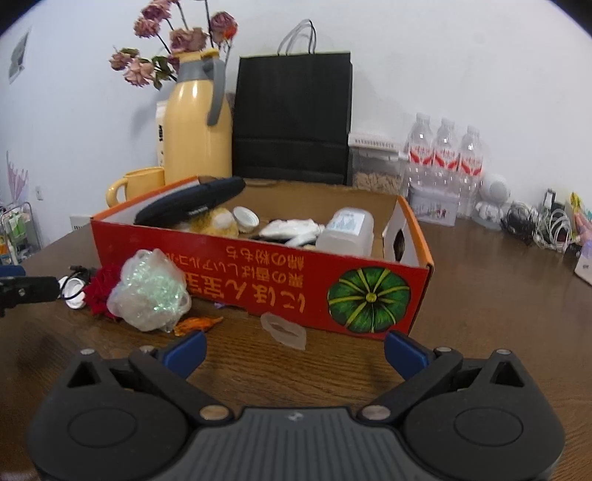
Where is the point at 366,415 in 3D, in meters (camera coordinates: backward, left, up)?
(-0.055, -0.016, -0.034)

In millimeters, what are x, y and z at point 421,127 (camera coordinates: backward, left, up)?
(-523, -284, 318)

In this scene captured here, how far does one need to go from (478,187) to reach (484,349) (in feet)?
1.625

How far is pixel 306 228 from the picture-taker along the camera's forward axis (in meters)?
0.331

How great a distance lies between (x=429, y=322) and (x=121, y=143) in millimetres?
1025

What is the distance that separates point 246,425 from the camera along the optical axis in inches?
2.01

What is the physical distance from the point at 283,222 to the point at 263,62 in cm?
41.8

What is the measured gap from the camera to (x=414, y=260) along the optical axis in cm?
20.8

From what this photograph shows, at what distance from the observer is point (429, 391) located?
0.065m

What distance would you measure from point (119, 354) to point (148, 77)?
593 mm

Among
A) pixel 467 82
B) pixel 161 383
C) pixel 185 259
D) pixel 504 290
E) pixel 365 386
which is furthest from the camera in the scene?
pixel 467 82

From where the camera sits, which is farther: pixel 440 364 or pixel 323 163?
pixel 323 163

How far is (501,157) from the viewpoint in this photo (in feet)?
1.669

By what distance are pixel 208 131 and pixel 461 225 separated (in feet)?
1.777

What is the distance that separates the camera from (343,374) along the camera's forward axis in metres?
0.178

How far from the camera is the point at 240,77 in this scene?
1.625 feet

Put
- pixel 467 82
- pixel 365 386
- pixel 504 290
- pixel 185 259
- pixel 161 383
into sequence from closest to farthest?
pixel 161 383 → pixel 365 386 → pixel 185 259 → pixel 504 290 → pixel 467 82

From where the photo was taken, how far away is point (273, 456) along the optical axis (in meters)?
0.043

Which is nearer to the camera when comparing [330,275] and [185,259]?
[330,275]

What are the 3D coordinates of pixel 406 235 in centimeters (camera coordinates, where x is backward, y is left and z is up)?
(-26.7, -11.3, 3.2)

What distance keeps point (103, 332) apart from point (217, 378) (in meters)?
0.117

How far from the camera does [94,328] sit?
19.3 centimetres
